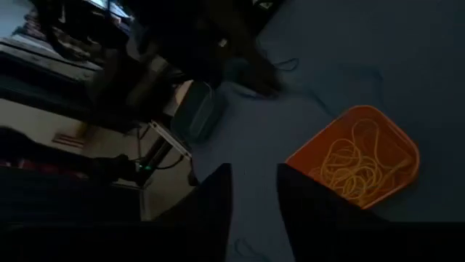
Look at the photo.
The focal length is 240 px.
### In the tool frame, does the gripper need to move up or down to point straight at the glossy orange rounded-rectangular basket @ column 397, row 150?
Go down.

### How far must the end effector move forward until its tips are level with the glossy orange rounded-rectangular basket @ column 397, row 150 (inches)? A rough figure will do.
Estimated 6 in.

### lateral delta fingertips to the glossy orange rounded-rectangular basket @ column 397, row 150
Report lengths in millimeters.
About 189 mm right, I think.

